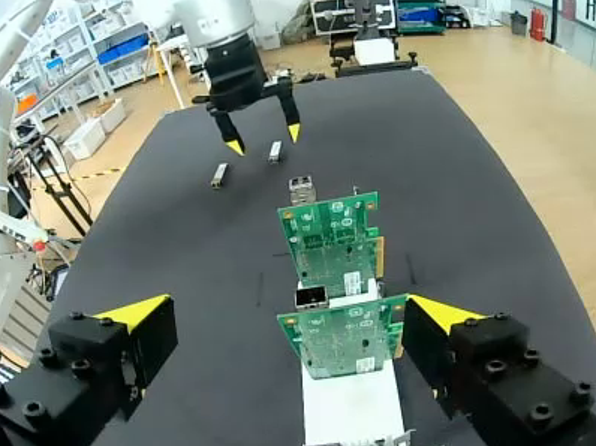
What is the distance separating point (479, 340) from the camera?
6.4cm

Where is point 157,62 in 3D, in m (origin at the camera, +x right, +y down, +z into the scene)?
(-1.718, -1.913, 3.203)

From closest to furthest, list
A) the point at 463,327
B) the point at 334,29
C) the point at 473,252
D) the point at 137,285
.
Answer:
the point at 463,327, the point at 473,252, the point at 137,285, the point at 334,29

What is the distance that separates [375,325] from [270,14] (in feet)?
12.535

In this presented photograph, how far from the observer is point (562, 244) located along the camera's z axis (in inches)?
39.63

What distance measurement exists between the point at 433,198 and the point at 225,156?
1.159 ft

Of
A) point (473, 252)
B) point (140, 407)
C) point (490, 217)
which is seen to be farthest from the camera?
point (490, 217)

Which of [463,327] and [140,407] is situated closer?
[463,327]

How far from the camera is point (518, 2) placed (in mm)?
2906

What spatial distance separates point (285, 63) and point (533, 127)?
2.302 metres

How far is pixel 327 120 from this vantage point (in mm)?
557

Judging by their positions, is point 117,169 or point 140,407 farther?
point 117,169

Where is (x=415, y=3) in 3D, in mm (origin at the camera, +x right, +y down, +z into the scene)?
(1356, -2462, 2776)

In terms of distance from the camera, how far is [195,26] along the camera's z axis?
12.59 inches

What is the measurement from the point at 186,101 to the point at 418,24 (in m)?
2.666

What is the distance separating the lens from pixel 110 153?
243.2 centimetres

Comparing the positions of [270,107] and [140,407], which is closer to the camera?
[140,407]

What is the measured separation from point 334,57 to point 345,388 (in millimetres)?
2809

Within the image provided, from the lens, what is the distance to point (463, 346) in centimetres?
6.8

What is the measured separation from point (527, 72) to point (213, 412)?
3186 mm

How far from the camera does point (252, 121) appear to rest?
60.8 cm

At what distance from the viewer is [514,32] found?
2854mm

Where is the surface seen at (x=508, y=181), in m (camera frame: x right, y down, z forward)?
(0.290, -0.049, 0.364)
